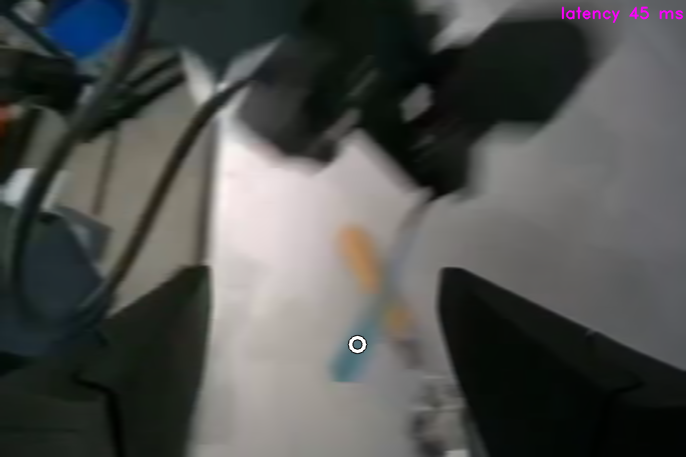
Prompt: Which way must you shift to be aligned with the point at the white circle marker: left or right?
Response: right

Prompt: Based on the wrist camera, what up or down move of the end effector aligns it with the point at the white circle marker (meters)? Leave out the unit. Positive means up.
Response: -0.147

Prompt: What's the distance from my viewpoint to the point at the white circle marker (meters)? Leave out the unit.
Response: 0.330

